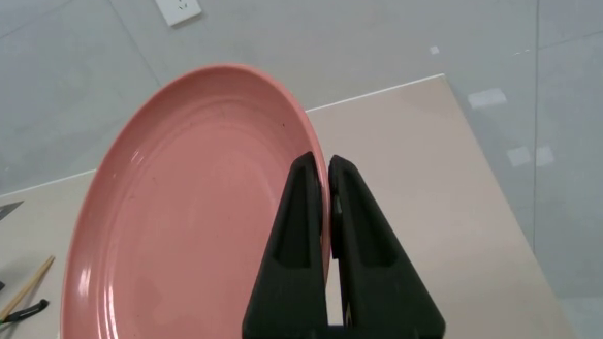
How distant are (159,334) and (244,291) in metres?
0.049

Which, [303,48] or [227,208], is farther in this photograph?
[303,48]

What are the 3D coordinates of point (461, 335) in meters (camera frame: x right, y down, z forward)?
(0.127, 0.133, 0.267)

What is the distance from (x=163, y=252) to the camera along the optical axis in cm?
16.3

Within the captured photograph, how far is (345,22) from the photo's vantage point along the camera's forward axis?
2.091 ft

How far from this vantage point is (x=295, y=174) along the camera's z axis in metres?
0.107

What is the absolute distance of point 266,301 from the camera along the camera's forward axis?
0.068 m

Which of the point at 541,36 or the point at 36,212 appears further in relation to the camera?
the point at 36,212

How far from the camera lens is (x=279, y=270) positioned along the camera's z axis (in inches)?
2.98

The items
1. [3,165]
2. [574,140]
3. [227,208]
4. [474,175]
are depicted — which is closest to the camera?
[227,208]

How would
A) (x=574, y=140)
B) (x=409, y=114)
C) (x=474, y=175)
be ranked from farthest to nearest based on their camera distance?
1. (x=574, y=140)
2. (x=409, y=114)
3. (x=474, y=175)

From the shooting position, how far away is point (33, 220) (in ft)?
2.693

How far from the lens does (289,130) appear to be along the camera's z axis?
0.445 feet

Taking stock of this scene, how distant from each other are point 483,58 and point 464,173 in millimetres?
345

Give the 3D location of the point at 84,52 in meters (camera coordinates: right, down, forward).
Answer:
(-0.475, -0.255, 0.728)

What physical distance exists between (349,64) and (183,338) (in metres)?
0.632

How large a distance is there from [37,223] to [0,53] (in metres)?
0.398

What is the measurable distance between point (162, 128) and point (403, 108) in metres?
0.523

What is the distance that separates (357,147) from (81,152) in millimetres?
790

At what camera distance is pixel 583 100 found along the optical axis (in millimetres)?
674

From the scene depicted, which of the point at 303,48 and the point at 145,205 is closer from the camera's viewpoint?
the point at 145,205

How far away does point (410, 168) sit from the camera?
1.537 ft

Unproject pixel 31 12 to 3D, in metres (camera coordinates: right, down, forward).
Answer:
(-0.553, -0.321, 0.684)
